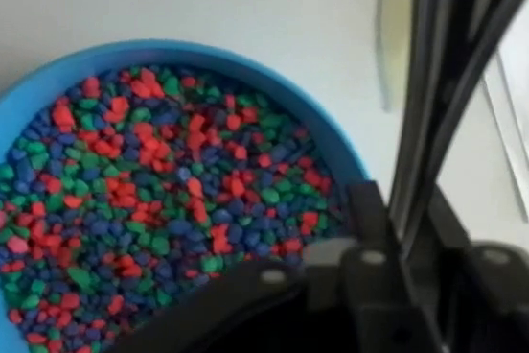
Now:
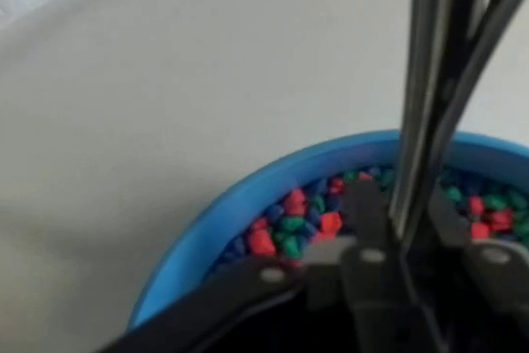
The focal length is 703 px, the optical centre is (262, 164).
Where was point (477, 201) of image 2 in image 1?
[231, 99]
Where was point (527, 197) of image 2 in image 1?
[268, 98]
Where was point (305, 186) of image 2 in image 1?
[100, 75]
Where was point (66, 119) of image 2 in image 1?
out of view
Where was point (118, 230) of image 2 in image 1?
out of view
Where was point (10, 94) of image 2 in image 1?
out of view
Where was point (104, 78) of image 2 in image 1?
out of view
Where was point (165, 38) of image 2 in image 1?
out of view
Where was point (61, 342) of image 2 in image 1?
out of view
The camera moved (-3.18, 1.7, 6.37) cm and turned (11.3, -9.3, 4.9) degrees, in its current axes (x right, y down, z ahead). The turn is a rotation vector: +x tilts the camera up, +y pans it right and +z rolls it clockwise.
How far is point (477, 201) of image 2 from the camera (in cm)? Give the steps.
Same point in image 1: (231, 99)
Lens distortion: small
Corrected for the turn = (231, 99) rotated by (-11.3, 9.3, -4.9) degrees = (346, 236)
Shift in x = 346 - 477 = -131 px
Pixels from centre = 346 - 262 = 84 px
Depth = (focal length * move right - pixels from centre * move ahead) / shift = (703 * (-3.18) - 84 * 6.37) / (-131) = (-2235.54 - 535.08) / (-131) = -2770.62 / (-131) = 21.1 cm
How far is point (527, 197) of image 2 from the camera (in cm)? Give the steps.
Same point in image 1: (268, 98)
Lens distortion: small
Corrected for the turn = (268, 98) rotated by (-11.3, 9.3, -4.9) degrees = (384, 232)
Shift in x = 384 - 527 = -143 px
Pixels from centre = 384 - 262 = 122 px
Depth = (focal length * move right - pixels from centre * move ahead) / shift = (703 * (-3.18) - 122 * 6.37) / (-143) = (-2235.54 - 777.14) / (-143) = -3012.68 / (-143) = 21.1 cm
